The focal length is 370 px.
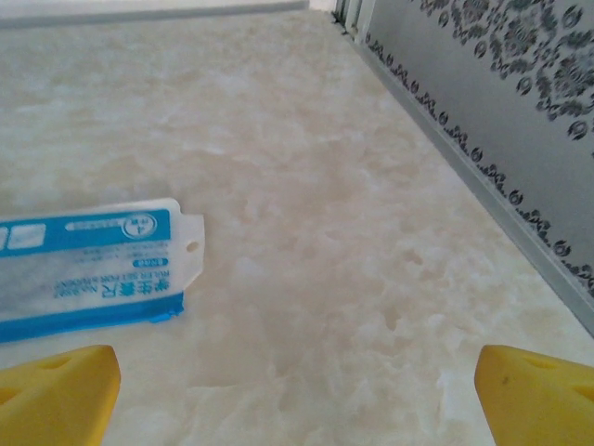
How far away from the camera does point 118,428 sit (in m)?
0.168

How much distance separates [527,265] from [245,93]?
26.5 centimetres

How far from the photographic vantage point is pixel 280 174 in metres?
0.275

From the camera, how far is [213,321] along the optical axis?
203 mm

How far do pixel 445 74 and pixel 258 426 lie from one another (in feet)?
1.207

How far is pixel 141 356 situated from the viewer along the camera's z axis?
0.188m

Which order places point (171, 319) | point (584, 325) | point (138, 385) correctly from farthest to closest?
point (584, 325) → point (171, 319) → point (138, 385)

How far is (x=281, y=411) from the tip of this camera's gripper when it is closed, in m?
0.103

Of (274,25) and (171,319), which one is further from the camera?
(274,25)

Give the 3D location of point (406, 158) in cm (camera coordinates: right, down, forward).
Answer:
(9.0, -5.7, 30.2)

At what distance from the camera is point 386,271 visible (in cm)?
23.4

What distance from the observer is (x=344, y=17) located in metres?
0.477

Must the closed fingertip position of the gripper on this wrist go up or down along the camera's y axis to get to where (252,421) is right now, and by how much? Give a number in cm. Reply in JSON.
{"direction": "down", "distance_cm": 5.9}

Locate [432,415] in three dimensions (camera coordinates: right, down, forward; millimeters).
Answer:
(69, 97, 186)

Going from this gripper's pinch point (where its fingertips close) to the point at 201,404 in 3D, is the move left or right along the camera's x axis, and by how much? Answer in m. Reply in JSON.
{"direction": "left", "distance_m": 0.047}

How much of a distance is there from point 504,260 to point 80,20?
1.521ft

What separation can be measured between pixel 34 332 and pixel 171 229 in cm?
8.8

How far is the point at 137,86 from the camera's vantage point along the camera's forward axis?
319 mm

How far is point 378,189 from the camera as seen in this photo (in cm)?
27.7

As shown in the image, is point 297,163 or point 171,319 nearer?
point 171,319

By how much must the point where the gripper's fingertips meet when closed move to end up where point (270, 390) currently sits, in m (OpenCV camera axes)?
(-0.014, 0.048, 0.091)

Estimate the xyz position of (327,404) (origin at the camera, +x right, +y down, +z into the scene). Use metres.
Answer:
(0.015, 0.090, 0.184)

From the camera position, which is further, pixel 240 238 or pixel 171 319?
pixel 240 238

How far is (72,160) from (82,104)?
2.61 inches

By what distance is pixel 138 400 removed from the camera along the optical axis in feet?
0.576

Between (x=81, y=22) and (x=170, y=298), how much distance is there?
0.343 metres

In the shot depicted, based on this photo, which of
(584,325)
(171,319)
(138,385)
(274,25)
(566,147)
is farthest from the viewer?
(274,25)
